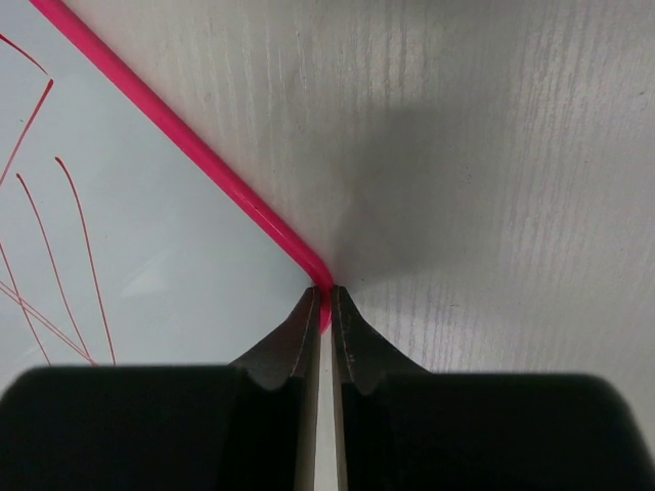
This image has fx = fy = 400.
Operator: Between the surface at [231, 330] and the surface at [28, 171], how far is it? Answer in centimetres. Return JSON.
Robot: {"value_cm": 10.9}
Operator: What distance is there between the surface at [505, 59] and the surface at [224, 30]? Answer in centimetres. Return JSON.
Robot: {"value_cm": 8.0}
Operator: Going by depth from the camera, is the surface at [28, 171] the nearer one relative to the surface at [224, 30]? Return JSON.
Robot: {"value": false}
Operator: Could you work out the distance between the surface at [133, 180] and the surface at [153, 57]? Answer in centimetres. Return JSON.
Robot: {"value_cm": 4.7}
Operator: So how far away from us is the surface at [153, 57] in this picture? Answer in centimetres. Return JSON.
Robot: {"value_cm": 12.9}
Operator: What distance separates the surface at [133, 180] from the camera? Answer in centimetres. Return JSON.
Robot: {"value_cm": 15.3}
